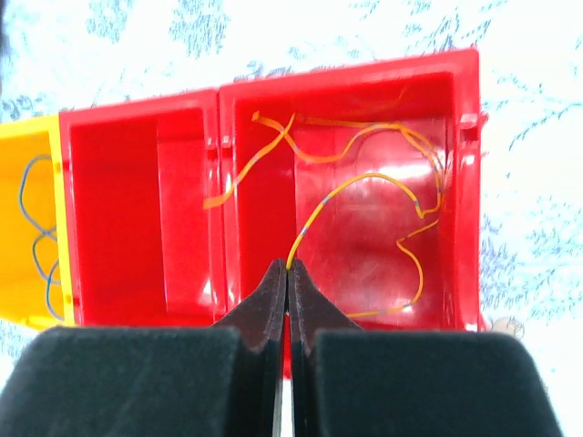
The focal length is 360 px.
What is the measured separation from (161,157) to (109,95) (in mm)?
82

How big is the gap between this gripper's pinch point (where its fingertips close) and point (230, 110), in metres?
0.09

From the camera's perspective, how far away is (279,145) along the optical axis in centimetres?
22.4

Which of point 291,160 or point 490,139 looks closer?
point 490,139

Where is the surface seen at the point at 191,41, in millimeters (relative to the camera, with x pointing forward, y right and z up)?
(277, -78, 141)

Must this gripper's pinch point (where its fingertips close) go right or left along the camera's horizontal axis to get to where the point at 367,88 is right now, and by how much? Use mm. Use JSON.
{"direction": "right", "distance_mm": 35}

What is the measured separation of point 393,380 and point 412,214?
8.13 inches

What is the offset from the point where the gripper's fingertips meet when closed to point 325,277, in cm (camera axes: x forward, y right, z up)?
(10.0, 2.5, -1.9)

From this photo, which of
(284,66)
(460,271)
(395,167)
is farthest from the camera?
(284,66)

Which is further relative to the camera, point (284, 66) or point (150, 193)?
point (150, 193)

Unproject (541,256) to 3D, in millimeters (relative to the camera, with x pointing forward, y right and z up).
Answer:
(203, 143, -19)

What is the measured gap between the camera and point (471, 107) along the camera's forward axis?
0.14 metres

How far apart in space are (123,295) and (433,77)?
0.813 ft

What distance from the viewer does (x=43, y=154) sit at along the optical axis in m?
0.29

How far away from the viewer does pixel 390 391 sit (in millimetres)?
30

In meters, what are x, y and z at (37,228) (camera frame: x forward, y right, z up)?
(0.313, -0.225, -0.006)

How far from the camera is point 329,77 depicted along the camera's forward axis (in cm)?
16.2

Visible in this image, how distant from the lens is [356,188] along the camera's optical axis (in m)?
0.24

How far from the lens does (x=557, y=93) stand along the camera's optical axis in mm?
194

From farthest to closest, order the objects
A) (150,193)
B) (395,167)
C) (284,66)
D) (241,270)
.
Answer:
(150,193) → (284,66) → (395,167) → (241,270)

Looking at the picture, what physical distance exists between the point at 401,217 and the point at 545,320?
0.10 meters

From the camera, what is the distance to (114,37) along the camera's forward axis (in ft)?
1.00

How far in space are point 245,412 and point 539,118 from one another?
0.23 m

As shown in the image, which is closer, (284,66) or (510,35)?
(510,35)

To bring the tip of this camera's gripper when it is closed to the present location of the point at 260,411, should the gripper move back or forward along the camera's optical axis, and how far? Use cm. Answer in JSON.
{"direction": "back", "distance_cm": 9.2}

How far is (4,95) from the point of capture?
0.37 meters

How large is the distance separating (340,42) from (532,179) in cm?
14.5
